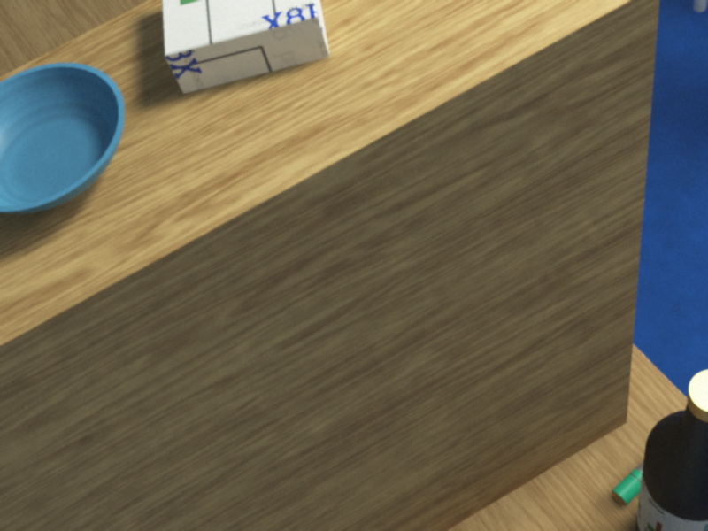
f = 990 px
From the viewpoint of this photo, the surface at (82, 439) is 544 mm away.
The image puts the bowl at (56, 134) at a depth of 520 mm.
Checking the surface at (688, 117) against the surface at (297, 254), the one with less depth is the surface at (297, 254).
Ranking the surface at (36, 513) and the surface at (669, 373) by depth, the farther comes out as the surface at (669, 373).
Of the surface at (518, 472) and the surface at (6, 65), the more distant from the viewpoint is the surface at (6, 65).
